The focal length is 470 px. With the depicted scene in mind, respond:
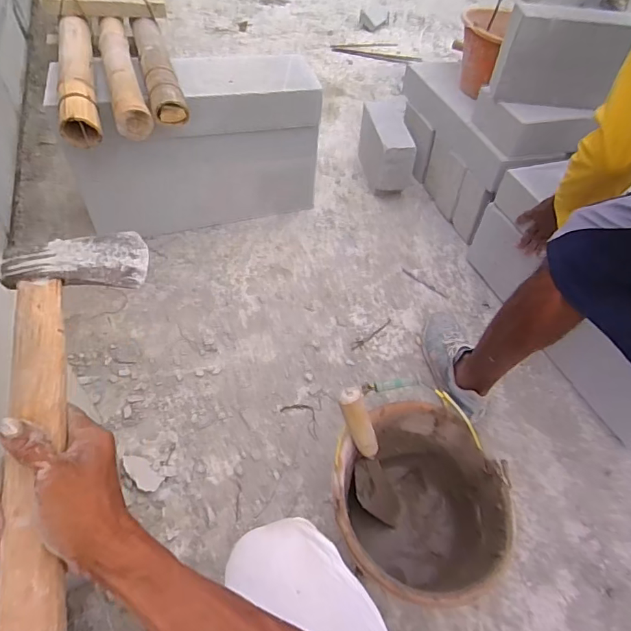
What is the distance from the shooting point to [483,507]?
762mm

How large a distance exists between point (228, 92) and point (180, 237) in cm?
44.1

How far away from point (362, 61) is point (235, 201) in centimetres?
150.0

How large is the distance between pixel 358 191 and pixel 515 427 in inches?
35.22

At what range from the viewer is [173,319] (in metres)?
1.142

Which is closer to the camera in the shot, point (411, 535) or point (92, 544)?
point (92, 544)

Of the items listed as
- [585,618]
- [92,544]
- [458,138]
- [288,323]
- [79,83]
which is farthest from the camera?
[458,138]

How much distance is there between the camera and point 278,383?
1051 mm

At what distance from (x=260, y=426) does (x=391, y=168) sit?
2.850ft

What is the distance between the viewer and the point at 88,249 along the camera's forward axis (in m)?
0.448

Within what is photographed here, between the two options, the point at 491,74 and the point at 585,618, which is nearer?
the point at 585,618

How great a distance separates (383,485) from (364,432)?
0.588ft

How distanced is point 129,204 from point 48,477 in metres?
1.001

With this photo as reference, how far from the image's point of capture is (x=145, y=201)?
124.0 cm

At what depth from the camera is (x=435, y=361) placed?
1057mm

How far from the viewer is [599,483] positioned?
3.073 ft

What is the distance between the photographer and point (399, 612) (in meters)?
0.793

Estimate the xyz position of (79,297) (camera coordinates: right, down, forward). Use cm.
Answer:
(-57.0, -5.0, 118.5)

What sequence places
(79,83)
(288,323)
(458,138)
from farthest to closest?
(458,138), (288,323), (79,83)

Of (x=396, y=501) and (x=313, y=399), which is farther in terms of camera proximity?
(x=313, y=399)

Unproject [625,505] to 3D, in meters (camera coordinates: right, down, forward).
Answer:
(0.613, 0.371, 0.916)

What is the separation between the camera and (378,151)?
4.554 ft

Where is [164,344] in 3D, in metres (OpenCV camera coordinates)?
(-0.337, 0.061, 1.098)
